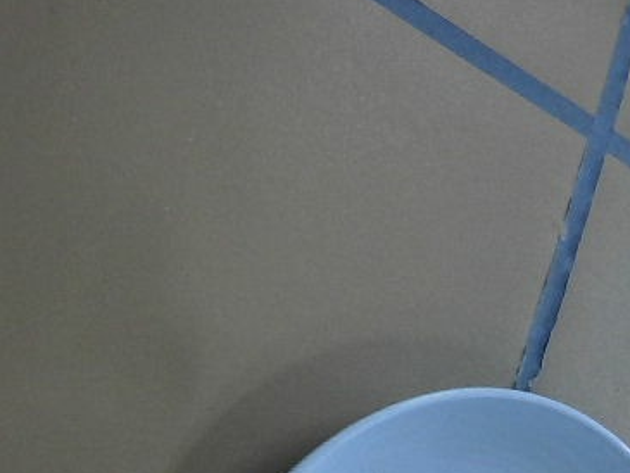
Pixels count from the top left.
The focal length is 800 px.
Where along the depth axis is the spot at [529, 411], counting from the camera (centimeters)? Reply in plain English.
The spot at [529, 411] appears at a camera distance of 26.4cm.
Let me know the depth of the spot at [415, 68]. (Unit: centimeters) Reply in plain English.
Along the camera's viewing axis, the spot at [415, 68] is 28.8cm out.
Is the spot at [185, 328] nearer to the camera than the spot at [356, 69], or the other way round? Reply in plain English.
Comparing the spot at [356, 69] with the spot at [185, 328], the nearer to the camera is the spot at [185, 328].
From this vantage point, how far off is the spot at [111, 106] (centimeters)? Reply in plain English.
The range from the camera to the spot at [111, 106] is 23.7cm.
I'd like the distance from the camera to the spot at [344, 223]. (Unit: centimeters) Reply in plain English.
From the lens, the spot at [344, 223] is about 26.7cm away.
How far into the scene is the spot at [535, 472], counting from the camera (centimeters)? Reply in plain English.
Looking through the camera, the spot at [535, 472] is about 27.9cm away.
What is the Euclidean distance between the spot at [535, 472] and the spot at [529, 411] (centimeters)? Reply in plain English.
The distance from the spot at [535, 472] to the spot at [529, 411] is 2.9cm.
